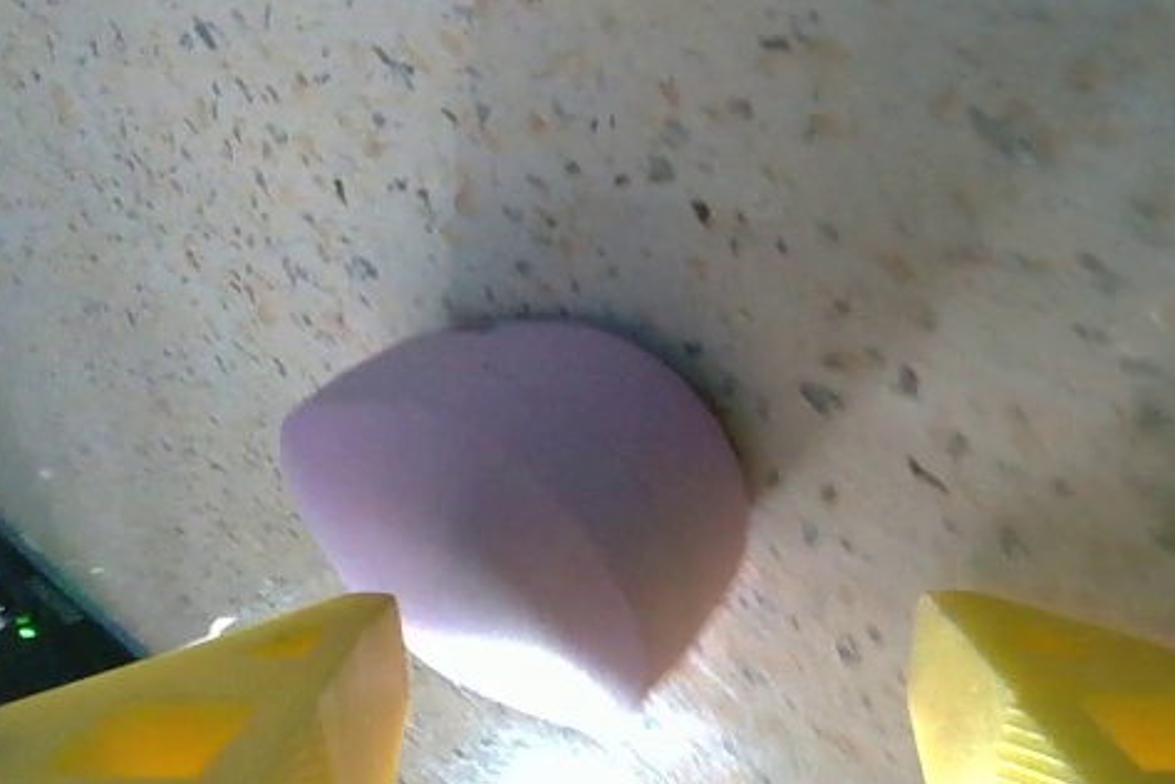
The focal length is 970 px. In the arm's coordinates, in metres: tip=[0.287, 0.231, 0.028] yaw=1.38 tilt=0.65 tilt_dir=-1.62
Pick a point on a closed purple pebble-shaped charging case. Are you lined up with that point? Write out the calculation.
Closed purple pebble-shaped charging case: pixel (529, 509)
Going straight down, the gripper lands at: (657, 643)
Gap right in the picture: about -0.013 m
Gap up in the picture: about 0.013 m
Picture right, in the arm's axes = (cos(yaw), sin(yaw)) = (cos(1.38), sin(1.38)) = (0.190, 0.982)
Picture up, in the arm's axes = (-sin(yaw), cos(yaw)) = (-0.982, 0.190)
Move = gap right * picture right + gap up * picture up = -0.013 * (0.190, 0.982) + 0.013 * (-0.982, 0.190) = (-0.015, -0.010) m
New position = tip + move = (0.287, 0.231) + (-0.015, -0.010) = (0.272, 0.221) m
Length of the move = sqrt((-0.015)^2 + (-0.010)^2) = 0.018 m
Lined up (within 0.02 m)? 0.018 < 0.02, so yes
